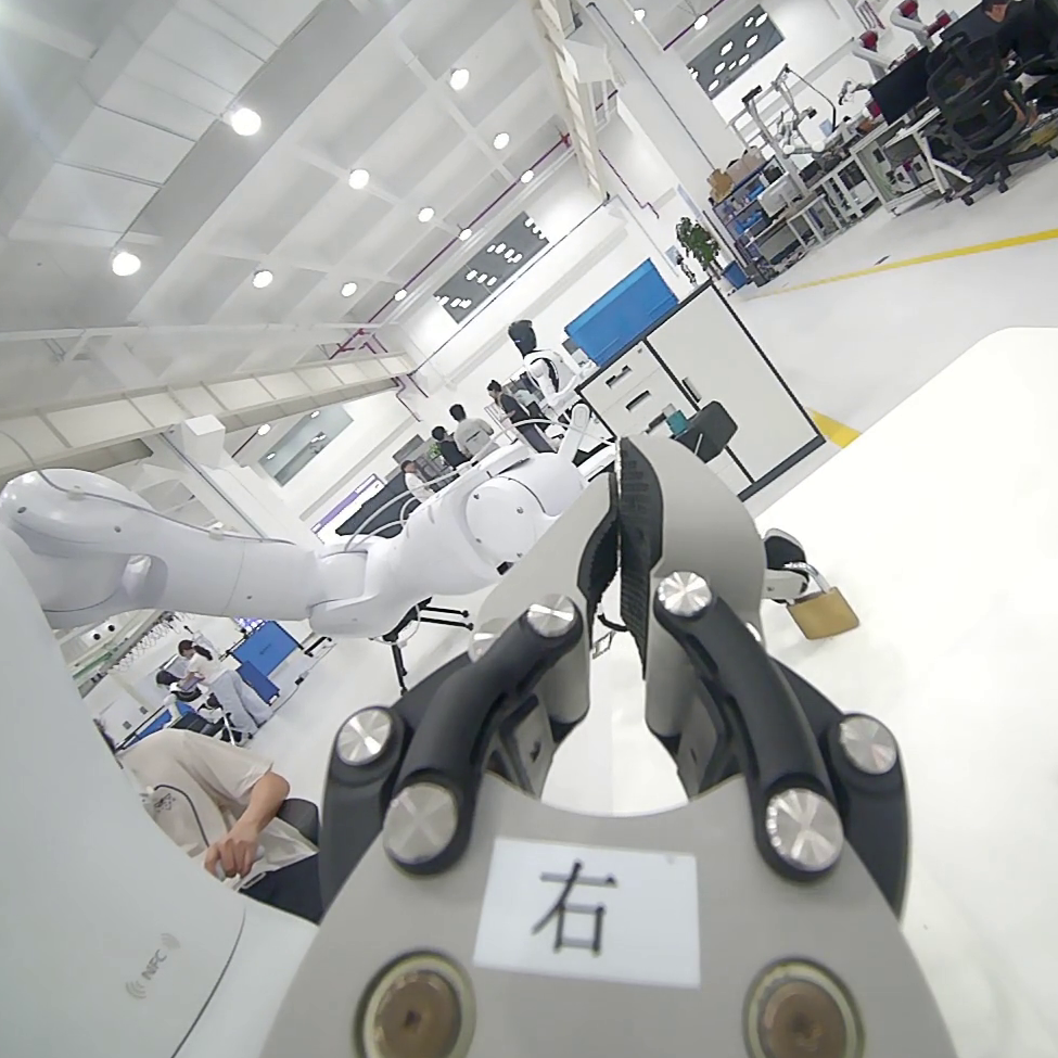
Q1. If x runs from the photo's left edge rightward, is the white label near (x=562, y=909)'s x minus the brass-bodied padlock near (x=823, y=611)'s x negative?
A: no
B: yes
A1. B

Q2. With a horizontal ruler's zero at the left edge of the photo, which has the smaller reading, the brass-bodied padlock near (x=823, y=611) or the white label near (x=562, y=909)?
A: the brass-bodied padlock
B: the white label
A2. B

